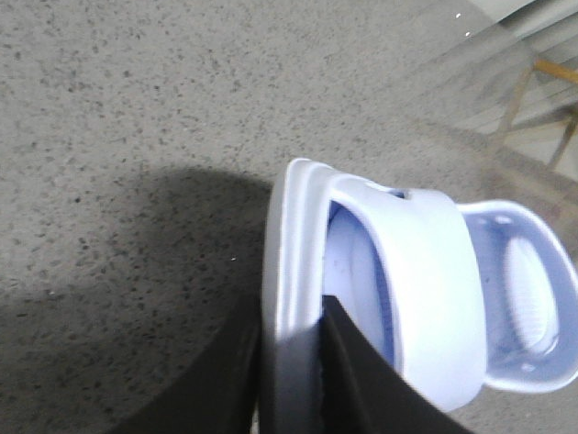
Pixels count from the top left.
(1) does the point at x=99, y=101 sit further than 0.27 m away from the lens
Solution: no
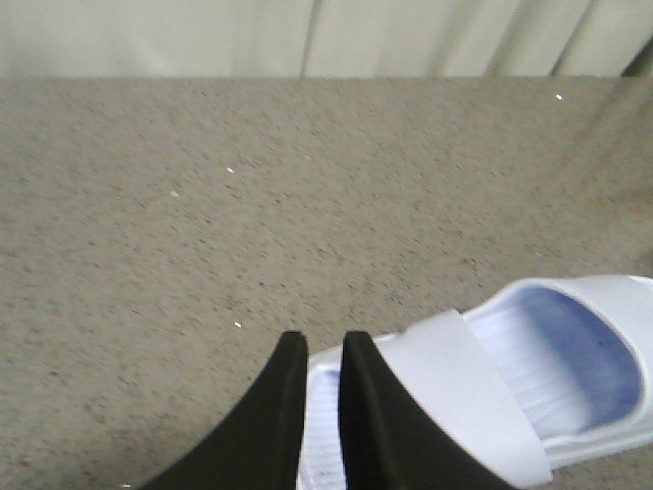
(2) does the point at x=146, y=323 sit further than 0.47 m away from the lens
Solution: no
